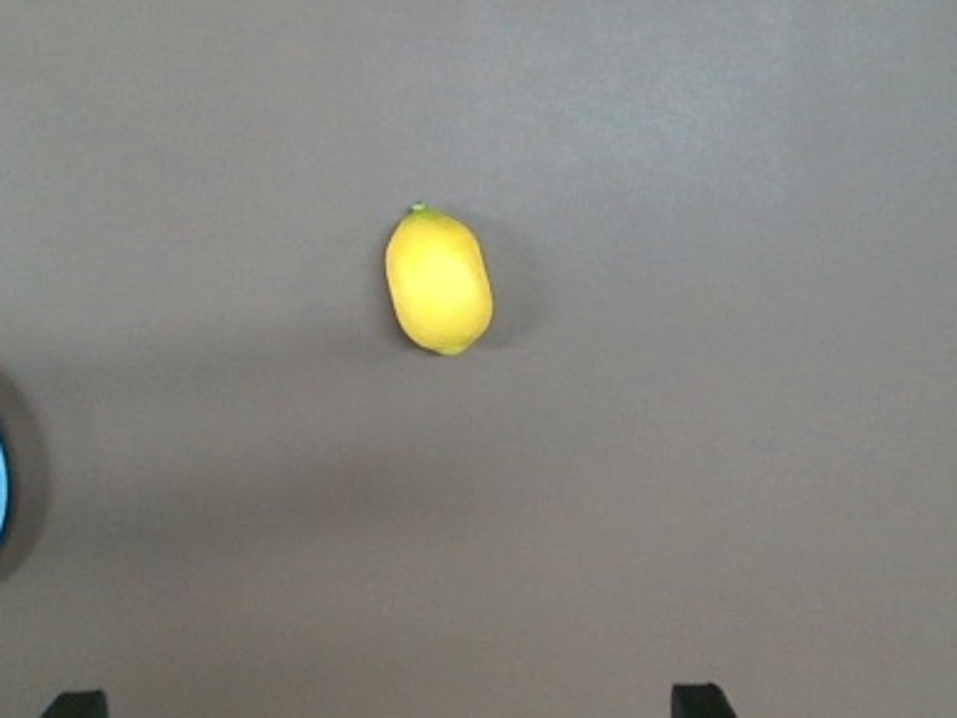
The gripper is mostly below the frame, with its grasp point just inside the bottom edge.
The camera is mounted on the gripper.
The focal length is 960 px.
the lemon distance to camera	556mm
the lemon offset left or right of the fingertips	4mm to the right
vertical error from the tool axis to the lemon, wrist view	60mm up
